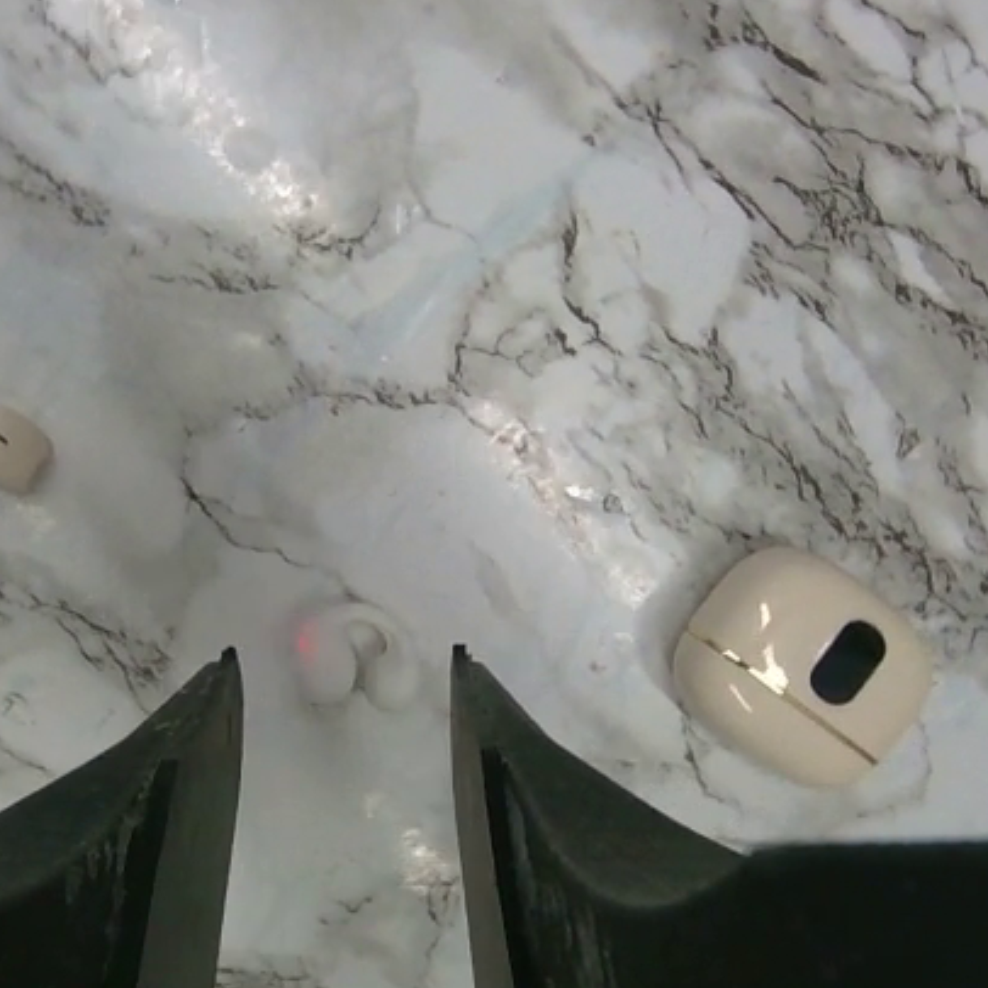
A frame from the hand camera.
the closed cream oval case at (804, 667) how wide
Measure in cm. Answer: 5.2
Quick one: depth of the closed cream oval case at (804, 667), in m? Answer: 0.199
